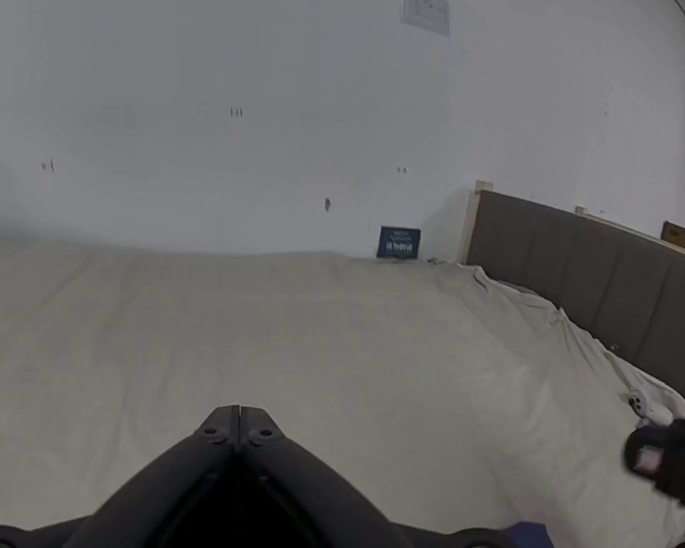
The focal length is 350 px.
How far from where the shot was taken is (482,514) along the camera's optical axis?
35.3cm

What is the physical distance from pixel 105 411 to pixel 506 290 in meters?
1.08

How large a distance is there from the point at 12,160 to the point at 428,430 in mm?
1393

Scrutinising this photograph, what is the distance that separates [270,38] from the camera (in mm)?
967

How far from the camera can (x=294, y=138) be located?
1109mm

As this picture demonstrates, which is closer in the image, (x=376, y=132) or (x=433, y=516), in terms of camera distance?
(x=433, y=516)

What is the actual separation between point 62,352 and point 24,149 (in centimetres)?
90.4

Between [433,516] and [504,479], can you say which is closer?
[433,516]

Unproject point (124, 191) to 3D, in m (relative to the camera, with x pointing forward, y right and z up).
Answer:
(0.969, -0.695, 0.272)

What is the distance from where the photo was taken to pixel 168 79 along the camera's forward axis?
0.90 metres

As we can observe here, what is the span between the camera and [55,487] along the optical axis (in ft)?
0.76

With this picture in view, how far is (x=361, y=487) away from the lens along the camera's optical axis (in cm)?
36.9

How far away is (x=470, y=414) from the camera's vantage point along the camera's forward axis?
52.6cm

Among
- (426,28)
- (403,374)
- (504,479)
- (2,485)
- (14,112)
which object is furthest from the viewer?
(426,28)

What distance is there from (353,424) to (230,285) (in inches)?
19.76

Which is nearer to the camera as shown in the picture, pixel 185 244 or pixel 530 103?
pixel 185 244

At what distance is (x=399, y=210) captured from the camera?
4.367 ft

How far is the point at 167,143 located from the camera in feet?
3.18

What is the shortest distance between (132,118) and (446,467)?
1.19 meters

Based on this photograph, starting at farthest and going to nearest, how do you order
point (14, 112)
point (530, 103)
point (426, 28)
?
point (530, 103) → point (426, 28) → point (14, 112)

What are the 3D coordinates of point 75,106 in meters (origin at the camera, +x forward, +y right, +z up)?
(0.813, -0.820, 0.550)

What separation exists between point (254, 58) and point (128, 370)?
100.1 cm

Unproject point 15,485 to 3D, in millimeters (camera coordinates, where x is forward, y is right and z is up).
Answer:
(206, -306, -231)
